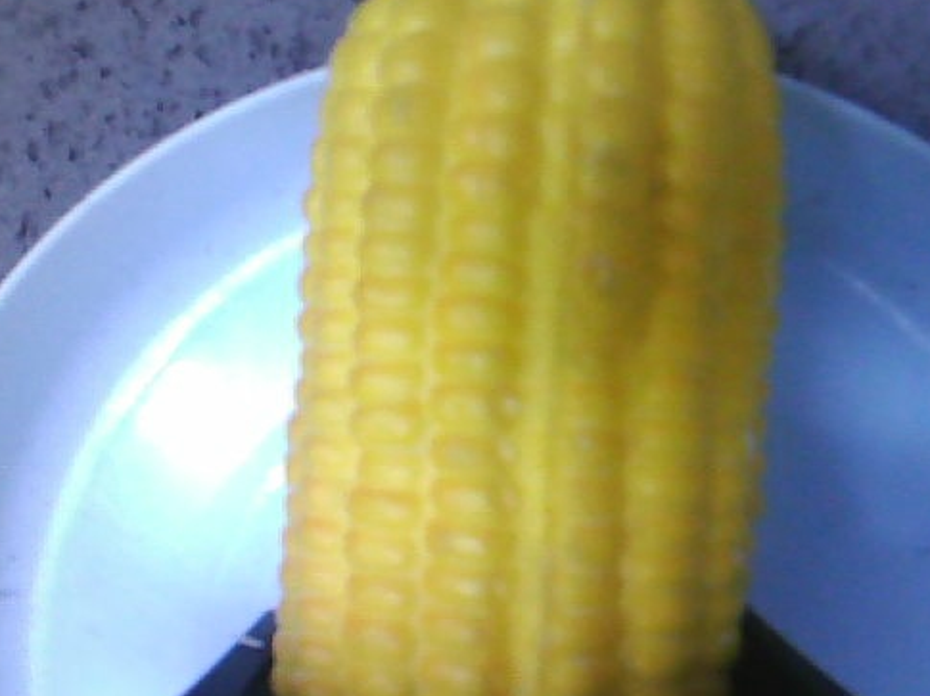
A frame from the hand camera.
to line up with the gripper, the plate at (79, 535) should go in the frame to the right.
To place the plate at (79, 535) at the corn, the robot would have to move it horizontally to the right in the image.
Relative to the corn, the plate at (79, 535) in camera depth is farther.
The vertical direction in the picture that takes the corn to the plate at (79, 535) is down.
